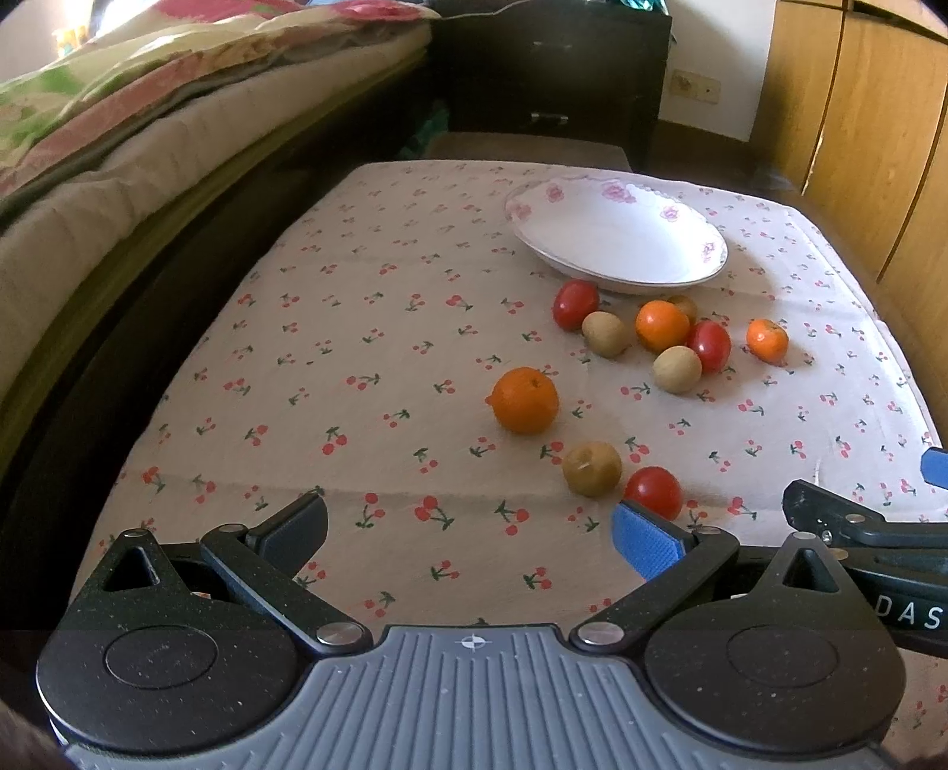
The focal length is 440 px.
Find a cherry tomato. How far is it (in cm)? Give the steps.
Pixel: (577, 298)
Endpoints: (560, 289), (587, 315)
Apparent size = √((587 - 560)² + (315 - 289)²) = 37 px
Actual size ≈ 2.4 cm
Depth = focal length · actual size / apparent size = 440 · 2.4 / 37 = 28.5 cm
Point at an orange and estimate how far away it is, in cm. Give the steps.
Pixel: (525, 402)
Endpoints: (494, 385), (556, 416)
Apparent size = √((556 - 494)² + (416 - 385)²) = 69 px
Actual size ≈ 3.5 cm
Depth = focal length · actual size / apparent size = 440 · 3.5 / 69 = 22.3 cm
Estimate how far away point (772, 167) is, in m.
1.019
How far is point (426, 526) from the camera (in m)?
0.198
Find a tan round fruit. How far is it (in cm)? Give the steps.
Pixel: (591, 466)
Endpoints: (566, 480), (619, 457)
Apparent size = √((619 - 566)² + (480 - 457)²) = 58 px
Actual size ≈ 2.7 cm
Depth = focal length · actual size / apparent size = 440 · 2.7 / 58 = 20.5 cm
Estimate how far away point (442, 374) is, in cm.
25.8
